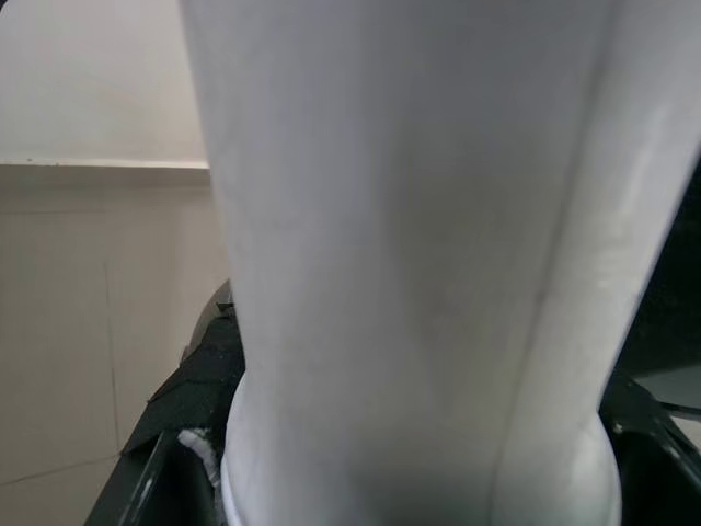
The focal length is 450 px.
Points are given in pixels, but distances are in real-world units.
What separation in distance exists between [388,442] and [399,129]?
1.61 inches

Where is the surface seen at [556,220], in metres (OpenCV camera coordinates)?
(0.024, -0.005, 0.053)

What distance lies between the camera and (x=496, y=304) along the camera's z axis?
0.182ft

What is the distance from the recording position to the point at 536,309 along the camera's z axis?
57mm

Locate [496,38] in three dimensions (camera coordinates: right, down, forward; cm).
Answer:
(1.3, -2.1, 4.1)

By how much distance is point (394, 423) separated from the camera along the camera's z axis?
0.196 feet

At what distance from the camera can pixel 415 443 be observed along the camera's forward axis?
0.060 metres

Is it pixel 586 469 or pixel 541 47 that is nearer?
pixel 541 47

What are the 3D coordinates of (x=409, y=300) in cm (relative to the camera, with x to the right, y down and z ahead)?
(0.6, 0.4, 5.4)

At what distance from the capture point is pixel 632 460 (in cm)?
6.7

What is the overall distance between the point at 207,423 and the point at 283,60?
50mm

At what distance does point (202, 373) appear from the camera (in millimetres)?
70

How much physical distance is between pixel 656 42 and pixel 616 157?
0.013 m

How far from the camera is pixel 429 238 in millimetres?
50

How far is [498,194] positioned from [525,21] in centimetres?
1.7

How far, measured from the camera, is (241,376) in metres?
0.069

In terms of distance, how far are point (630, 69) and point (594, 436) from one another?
54 mm

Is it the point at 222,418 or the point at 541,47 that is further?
the point at 222,418

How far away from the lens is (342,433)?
6.1 cm
